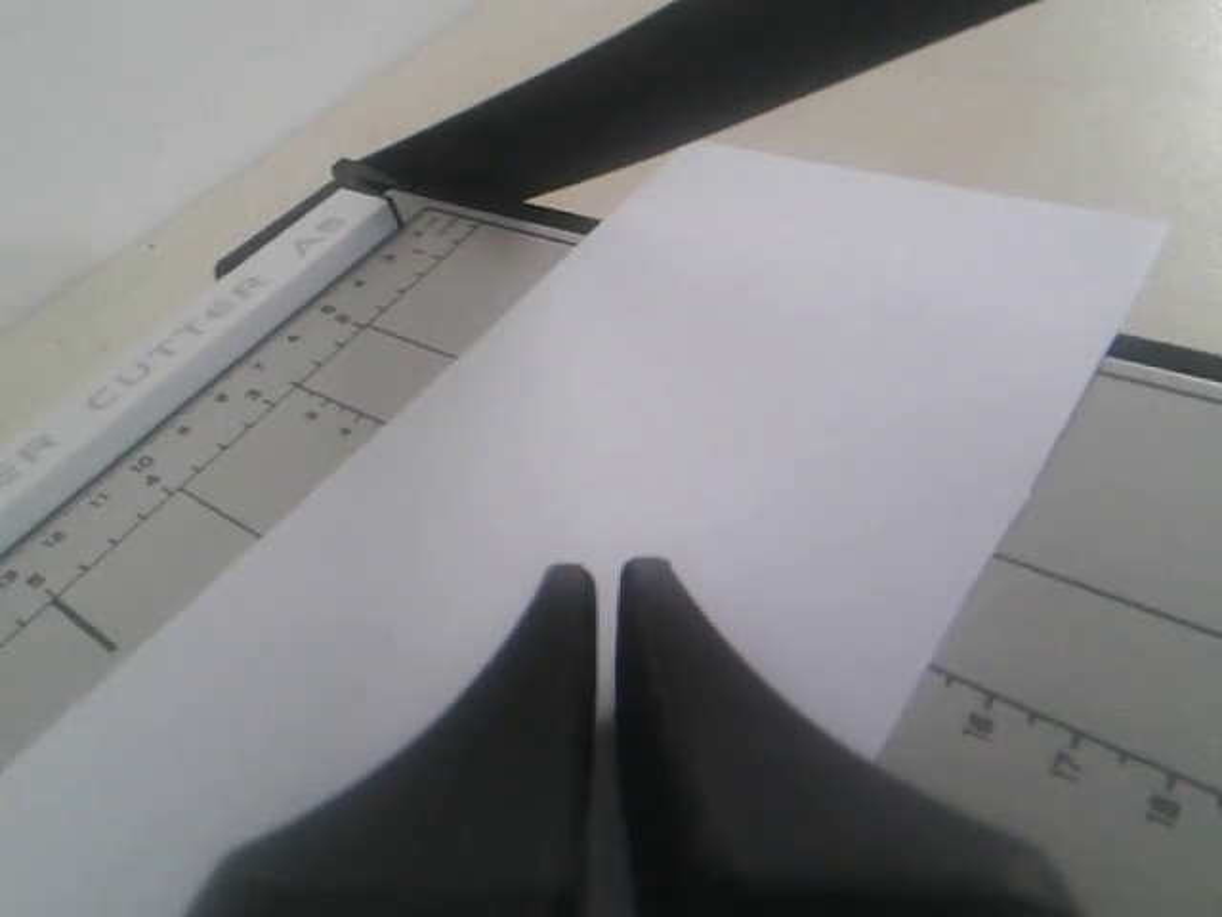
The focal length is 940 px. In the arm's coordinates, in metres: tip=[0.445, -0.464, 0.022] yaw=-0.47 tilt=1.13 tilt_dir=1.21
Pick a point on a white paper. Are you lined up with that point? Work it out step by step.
White paper: pixel (726, 383)
Where the gripper would land if lowered straight down: (641, 719)
Error right in the image ≈ 0.017 m
Error up in the image ≈ 0.065 m
Image right, in the arm's axes = (cos(yaw), sin(yaw)) = (cos(-0.47), sin(-0.47)) = (0.892, -0.453)
Image up, in the arm's axes = (-sin(yaw), cos(yaw)) = (0.453, 0.892)
Move = error right * image right + error up * image up = 0.017 * (0.892, -0.453) + 0.065 * (0.453, 0.892) = (0.045, 0.050) m
Goal = tip + move = (0.445, -0.464) + (0.045, 0.050) = (0.490, -0.414) m
Distance to move = sqrt(0.045^2 + 0.050^2) = 0.067 m
Lined up (within 0.02 m)? 0.067 >= 0.02, so no
